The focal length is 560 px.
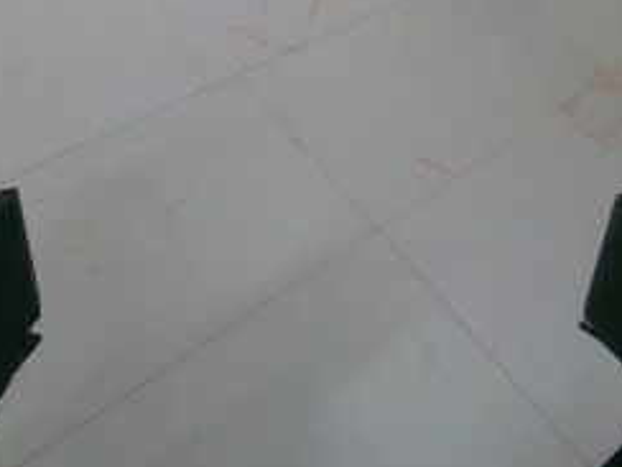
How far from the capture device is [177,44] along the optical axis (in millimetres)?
244

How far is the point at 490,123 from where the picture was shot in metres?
0.250

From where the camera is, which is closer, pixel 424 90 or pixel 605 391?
pixel 605 391

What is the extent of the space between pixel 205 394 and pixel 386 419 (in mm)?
59

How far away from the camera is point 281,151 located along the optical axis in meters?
0.224

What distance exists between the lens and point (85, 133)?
0.700 ft

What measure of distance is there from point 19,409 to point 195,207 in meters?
0.089

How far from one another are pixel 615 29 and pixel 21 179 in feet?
0.960

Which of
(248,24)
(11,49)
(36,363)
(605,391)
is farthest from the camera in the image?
(248,24)

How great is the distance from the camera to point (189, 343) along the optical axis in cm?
17.9

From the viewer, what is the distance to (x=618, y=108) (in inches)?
10.57

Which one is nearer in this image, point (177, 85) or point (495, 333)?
point (495, 333)

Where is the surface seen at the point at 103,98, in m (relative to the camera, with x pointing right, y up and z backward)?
(-0.085, 0.055, -0.223)

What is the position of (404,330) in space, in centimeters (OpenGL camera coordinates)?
(3.2, -3.4, -19.4)

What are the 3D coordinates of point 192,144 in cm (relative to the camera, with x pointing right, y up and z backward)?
(-4.7, 3.5, -21.9)

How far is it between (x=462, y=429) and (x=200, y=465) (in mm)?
85

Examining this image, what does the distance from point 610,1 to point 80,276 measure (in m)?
0.300

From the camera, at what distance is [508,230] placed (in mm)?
223

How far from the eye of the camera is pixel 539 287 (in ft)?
0.698

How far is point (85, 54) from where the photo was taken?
0.764 feet

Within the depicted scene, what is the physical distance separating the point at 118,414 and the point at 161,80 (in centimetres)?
13.8

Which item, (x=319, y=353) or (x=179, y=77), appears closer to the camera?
(x=319, y=353)

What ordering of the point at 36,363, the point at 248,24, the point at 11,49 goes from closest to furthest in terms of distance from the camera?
the point at 36,363, the point at 11,49, the point at 248,24
